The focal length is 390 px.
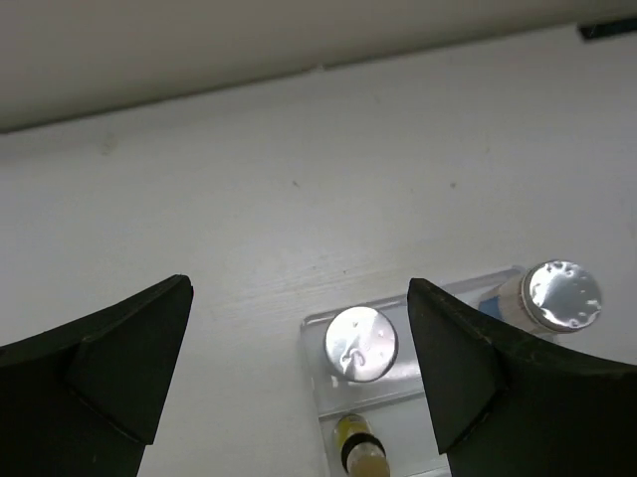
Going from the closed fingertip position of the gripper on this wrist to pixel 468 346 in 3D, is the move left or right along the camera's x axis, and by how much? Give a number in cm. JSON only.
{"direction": "right", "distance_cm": 4.2}

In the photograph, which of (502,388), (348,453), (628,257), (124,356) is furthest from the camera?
(628,257)

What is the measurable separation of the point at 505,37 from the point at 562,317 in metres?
0.457

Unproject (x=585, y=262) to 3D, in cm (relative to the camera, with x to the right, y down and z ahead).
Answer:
(33.1, 2.5, 46.5)

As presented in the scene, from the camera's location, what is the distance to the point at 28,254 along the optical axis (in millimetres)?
476

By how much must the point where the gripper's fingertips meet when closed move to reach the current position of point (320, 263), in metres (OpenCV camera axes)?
(0.018, 0.009, 0.319)

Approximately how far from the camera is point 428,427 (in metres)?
0.410

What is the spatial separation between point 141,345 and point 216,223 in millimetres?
385

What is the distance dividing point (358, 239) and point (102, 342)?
1.318 ft

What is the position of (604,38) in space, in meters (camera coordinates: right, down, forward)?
(0.425, -0.296, 0.560)

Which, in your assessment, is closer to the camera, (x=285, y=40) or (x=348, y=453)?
(x=348, y=453)

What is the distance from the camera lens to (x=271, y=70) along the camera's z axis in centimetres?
56.1

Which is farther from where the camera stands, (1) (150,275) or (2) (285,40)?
(2) (285,40)

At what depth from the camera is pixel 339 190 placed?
497 mm

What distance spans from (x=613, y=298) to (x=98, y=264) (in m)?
0.614

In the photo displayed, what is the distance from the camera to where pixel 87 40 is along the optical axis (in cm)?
45.8

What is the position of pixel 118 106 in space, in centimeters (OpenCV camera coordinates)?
(-27.2, -19.2, 54.9)

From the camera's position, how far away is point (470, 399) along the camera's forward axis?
89 mm

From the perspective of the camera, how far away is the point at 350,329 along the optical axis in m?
0.296

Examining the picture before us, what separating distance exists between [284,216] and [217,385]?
211mm

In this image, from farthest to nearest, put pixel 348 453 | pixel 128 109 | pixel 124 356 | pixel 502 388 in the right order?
pixel 128 109
pixel 348 453
pixel 124 356
pixel 502 388

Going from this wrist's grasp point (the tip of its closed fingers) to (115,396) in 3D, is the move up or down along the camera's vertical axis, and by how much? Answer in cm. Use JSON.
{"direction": "down", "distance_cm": 2.2}

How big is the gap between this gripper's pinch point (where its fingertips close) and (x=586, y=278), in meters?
0.271

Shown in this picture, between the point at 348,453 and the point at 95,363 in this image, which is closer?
the point at 95,363

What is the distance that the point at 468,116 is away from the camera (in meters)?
0.526

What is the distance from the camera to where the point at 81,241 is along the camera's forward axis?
0.480 m

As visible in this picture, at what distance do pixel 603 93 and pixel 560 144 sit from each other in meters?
0.107
